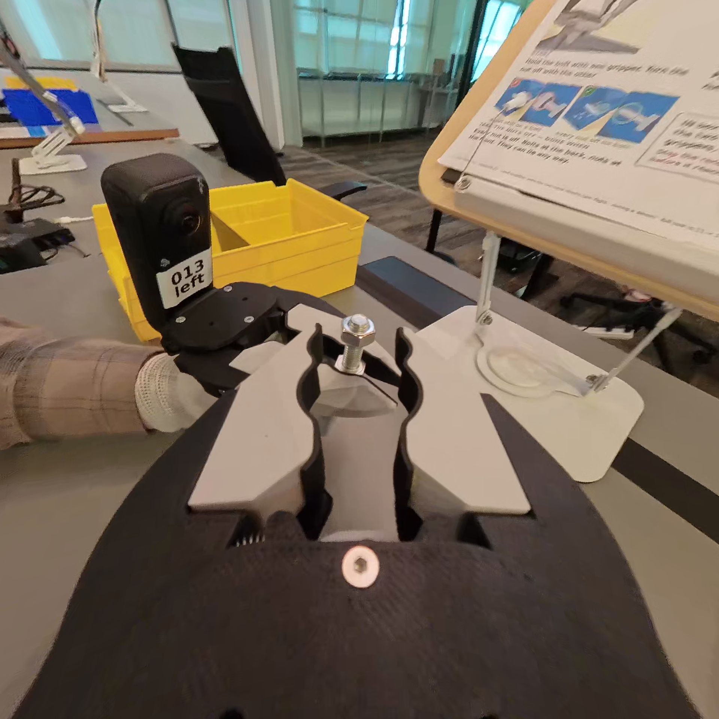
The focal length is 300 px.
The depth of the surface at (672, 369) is 131.0 cm.
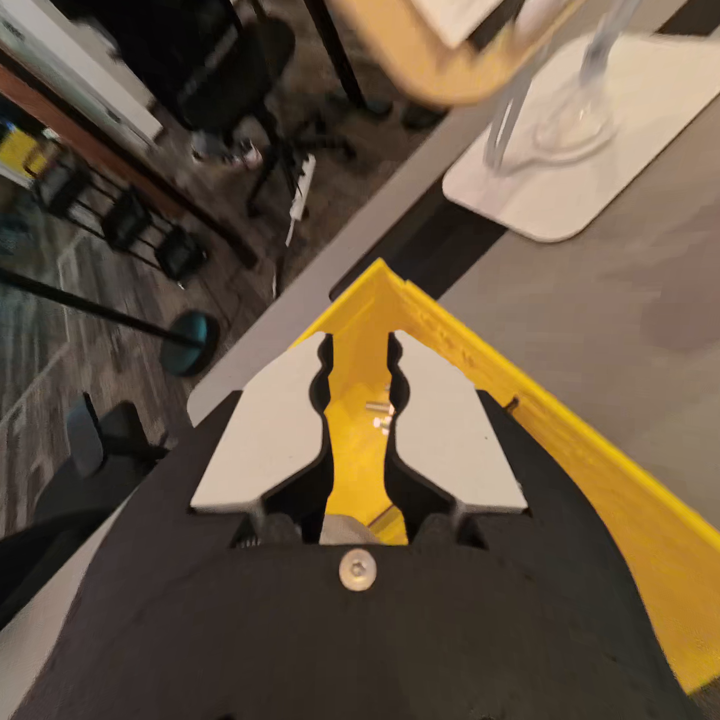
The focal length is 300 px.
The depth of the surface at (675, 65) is 28.3 cm.
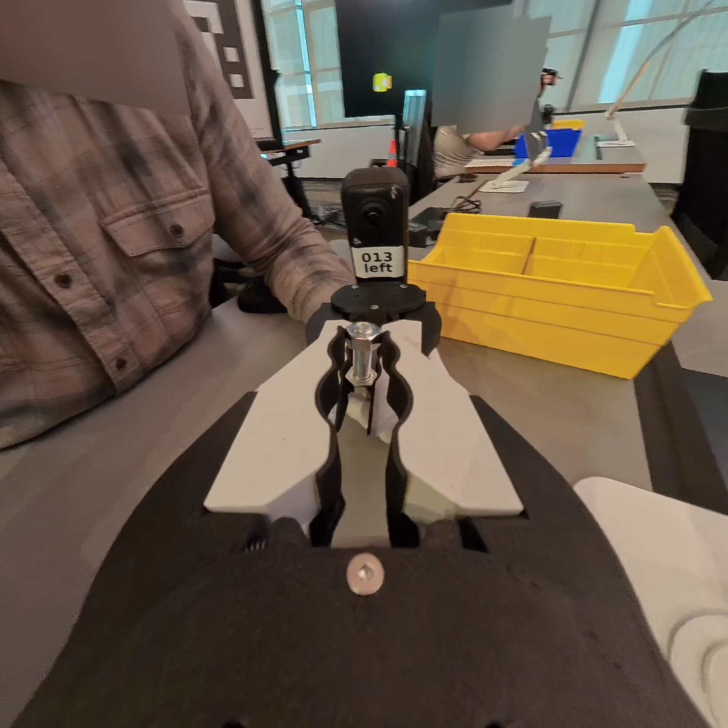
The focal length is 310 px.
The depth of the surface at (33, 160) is 23.8 cm.
